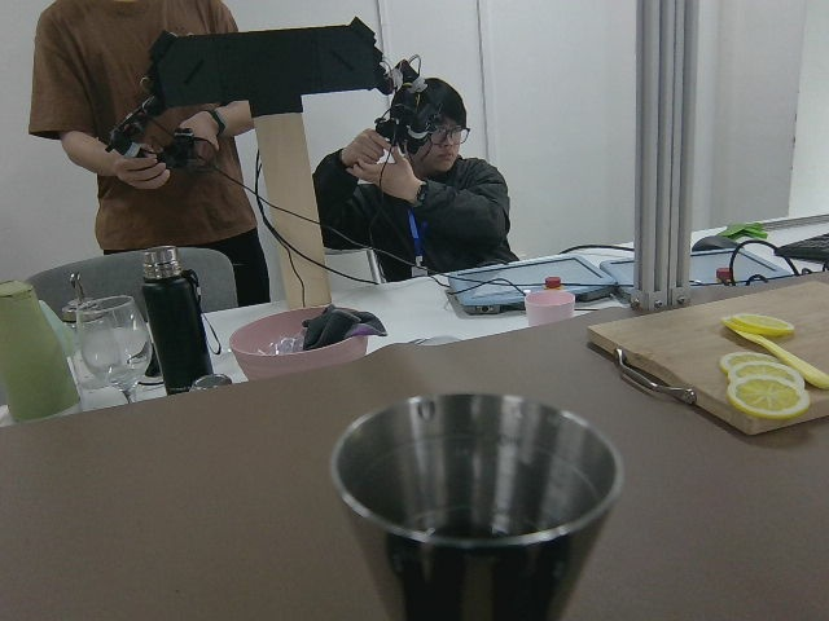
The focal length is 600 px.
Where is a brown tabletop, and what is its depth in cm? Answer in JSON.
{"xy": [196, 492], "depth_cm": 47.7}
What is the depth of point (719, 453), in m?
0.457
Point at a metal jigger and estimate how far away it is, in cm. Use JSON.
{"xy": [478, 497], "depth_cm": 12.4}
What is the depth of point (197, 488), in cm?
48.3
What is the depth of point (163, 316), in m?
0.831
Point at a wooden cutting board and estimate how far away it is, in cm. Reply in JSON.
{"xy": [674, 353], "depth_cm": 59.4}
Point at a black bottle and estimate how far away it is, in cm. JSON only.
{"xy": [170, 317], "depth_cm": 83.4}
